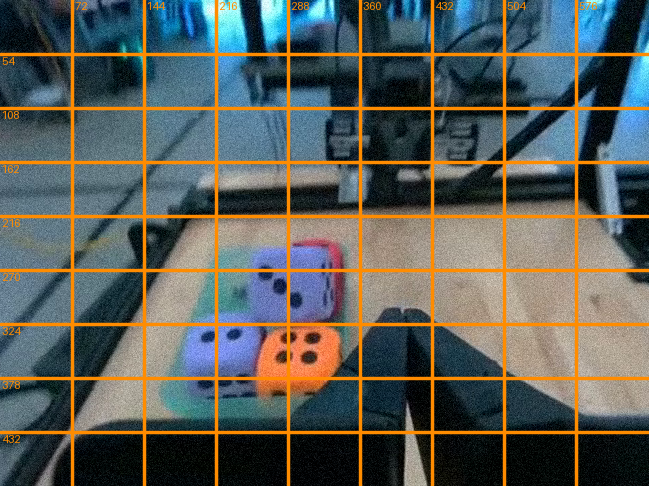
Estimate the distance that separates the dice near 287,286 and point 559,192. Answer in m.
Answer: 0.554 metres
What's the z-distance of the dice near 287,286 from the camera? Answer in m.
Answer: 0.472 metres
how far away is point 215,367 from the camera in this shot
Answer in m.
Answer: 0.441 metres
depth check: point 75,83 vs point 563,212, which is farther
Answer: point 75,83
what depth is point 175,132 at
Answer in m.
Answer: 3.471 metres
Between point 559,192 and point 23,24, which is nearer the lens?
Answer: point 559,192
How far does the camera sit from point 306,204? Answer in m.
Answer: 0.802 metres
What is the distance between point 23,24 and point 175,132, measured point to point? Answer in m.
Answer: 1.665 metres
